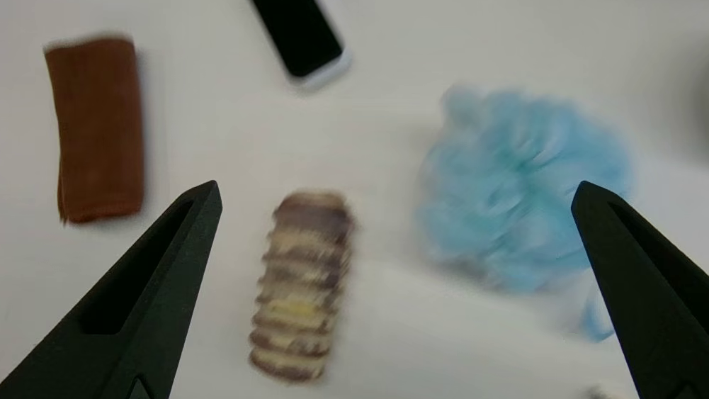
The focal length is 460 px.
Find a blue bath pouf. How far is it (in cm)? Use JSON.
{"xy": [521, 188], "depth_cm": 29.3}
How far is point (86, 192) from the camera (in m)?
0.45
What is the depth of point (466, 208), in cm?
31.6
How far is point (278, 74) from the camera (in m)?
0.47
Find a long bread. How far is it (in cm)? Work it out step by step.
Location: (303, 285)
Opposite edges: (282, 379), (320, 191)
Span in the image = √((320 − 282)² + (379 − 191)²) = 192 px
Actual span ≈ 15.3 cm
Depth = focal length × actual span / span in the image = 460 × 15.3 / 192 = 36.7 cm
